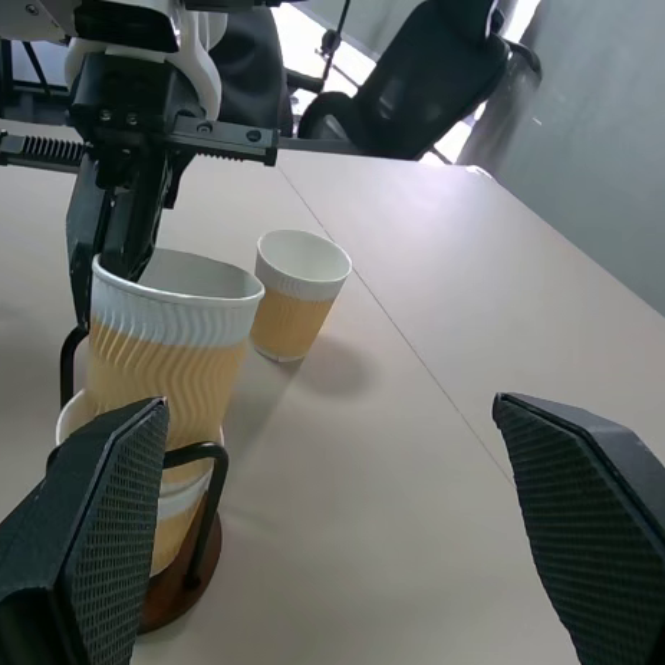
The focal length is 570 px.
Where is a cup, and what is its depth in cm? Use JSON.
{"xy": [282, 322], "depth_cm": 41.5}
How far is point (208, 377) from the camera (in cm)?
21.0
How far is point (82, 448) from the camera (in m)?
0.079
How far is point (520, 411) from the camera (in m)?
0.097
